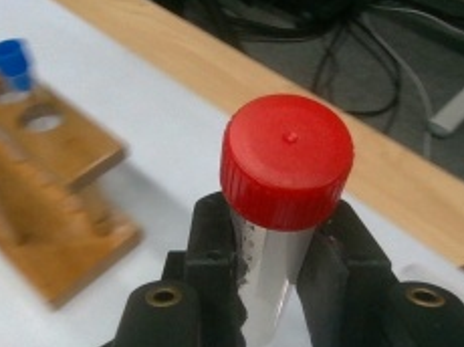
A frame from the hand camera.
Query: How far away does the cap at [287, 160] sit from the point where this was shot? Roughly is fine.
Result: Its depth is about 6 centimeters.
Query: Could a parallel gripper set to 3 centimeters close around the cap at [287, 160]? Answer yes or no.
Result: yes
